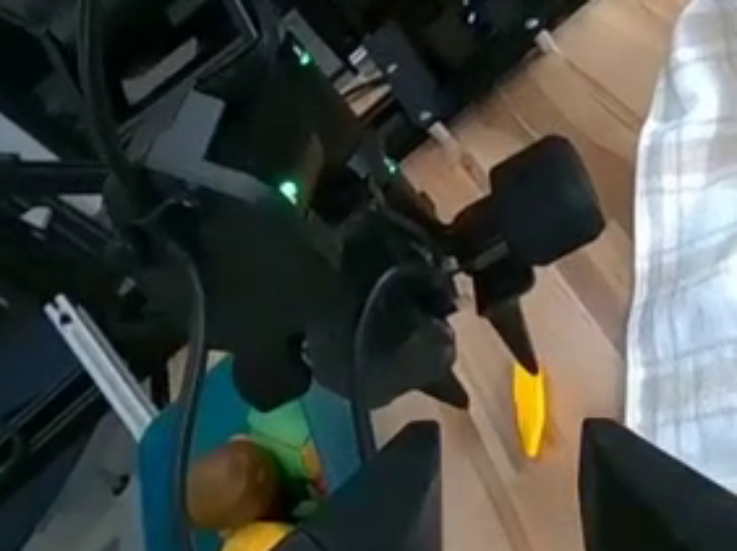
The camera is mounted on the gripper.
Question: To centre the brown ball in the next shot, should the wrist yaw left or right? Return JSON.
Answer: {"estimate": "left"}

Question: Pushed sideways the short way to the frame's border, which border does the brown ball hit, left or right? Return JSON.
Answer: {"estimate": "left"}

